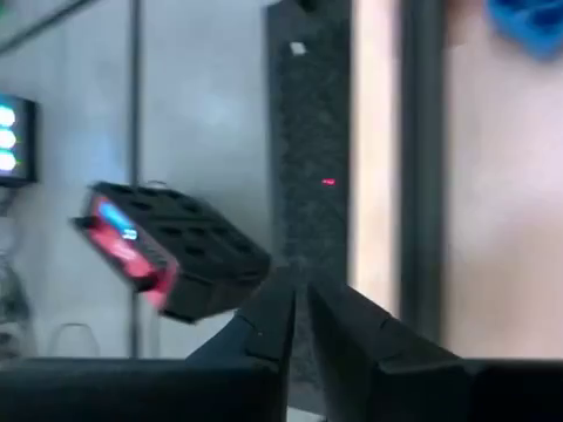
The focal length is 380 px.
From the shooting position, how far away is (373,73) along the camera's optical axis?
19.9 cm

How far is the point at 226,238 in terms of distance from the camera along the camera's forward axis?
1.179 meters

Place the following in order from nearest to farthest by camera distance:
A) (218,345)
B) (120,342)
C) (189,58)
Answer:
(218,345) < (189,58) < (120,342)

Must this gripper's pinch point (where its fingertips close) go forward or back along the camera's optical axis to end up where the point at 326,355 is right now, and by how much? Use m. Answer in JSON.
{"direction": "back", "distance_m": 0.027}

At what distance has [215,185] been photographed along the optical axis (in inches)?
54.39

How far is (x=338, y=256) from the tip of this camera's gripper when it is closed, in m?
0.405

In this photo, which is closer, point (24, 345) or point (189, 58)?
point (189, 58)

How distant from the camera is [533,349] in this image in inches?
6.49

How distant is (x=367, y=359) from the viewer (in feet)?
0.193

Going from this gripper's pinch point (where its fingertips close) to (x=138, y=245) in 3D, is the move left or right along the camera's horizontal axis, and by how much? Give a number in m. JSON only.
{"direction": "left", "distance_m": 0.381}

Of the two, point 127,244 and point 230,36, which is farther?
point 230,36

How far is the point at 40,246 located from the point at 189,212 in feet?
4.339

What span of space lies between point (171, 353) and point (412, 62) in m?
1.509

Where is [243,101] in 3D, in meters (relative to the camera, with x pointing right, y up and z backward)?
(-0.136, 0.386, -1.334)

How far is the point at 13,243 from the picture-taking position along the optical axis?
2.202 meters

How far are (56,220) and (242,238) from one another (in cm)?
128.4

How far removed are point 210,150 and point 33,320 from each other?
1.542 meters

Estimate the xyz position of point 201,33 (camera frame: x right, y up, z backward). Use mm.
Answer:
(-312, 686, -1452)

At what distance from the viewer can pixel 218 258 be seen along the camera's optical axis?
1.022 m

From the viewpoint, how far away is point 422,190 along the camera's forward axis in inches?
7.03

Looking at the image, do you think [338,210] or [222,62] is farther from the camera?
[222,62]

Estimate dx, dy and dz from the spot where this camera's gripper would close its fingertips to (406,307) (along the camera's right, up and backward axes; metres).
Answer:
(0.053, -0.025, -0.070)

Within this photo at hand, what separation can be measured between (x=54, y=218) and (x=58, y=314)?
1.667 feet

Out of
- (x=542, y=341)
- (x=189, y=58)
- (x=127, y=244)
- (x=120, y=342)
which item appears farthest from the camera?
(x=120, y=342)

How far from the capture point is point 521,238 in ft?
0.555

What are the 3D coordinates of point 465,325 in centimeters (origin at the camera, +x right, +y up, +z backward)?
(8.5, -5.3, -17.9)
